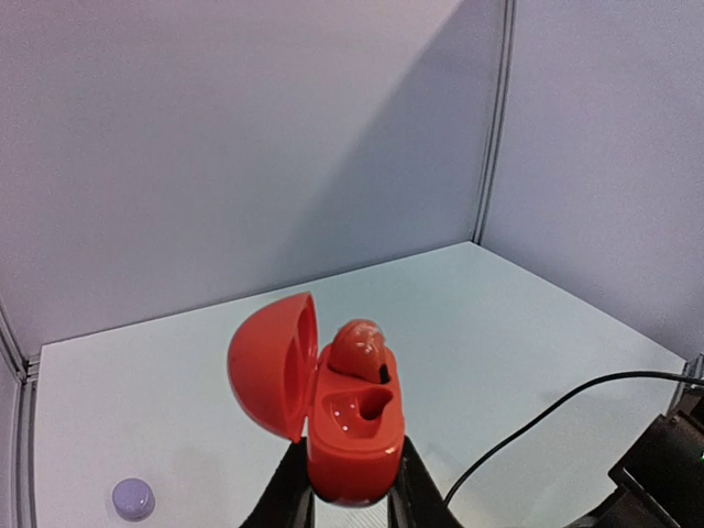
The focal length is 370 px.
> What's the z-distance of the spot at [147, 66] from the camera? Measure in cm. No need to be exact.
It's 46 cm away.
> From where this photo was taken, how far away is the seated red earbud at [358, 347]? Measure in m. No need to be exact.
Depth: 0.09 m.
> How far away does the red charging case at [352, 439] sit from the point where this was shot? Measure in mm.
It's roughly 68 mm from the lens.
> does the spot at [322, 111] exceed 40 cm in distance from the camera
yes
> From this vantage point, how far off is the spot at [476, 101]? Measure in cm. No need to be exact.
Its depth is about 89 cm.
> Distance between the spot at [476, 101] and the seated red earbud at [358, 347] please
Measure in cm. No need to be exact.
Around 97 cm.
